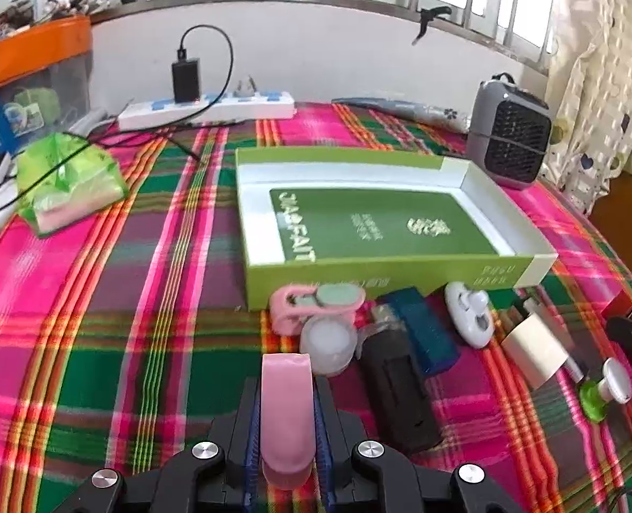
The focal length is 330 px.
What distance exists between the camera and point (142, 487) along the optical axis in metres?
0.06

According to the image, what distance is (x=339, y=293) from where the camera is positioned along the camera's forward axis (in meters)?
0.17

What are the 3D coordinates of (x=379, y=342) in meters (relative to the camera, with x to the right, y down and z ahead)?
(0.032, 0.041, 0.154)

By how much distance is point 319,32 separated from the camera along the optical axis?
566 mm

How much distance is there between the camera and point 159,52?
522 millimetres

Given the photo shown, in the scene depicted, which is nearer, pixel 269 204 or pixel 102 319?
pixel 102 319

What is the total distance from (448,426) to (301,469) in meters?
0.10

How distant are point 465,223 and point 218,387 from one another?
253 millimetres

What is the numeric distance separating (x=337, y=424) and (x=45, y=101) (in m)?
0.63

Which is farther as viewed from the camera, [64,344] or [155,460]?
[64,344]

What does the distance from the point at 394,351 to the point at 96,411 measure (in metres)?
0.15

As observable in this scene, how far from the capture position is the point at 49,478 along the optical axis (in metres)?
0.09

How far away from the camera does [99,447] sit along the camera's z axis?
0.11 m

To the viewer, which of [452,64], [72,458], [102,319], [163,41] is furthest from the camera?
[452,64]

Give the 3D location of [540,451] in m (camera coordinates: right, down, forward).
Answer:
(0.134, 0.104, 0.132)

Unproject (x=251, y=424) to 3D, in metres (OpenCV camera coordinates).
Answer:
(-0.018, 0.047, 0.083)

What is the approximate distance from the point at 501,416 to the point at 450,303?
0.242ft

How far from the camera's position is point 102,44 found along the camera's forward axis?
0.47m

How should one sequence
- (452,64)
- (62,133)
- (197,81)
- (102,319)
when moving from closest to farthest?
(102,319) < (62,133) < (197,81) < (452,64)

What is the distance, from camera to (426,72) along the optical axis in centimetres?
65.0

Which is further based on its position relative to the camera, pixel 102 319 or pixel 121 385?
pixel 102 319

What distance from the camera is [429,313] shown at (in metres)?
0.18

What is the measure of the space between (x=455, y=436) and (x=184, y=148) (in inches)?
14.76
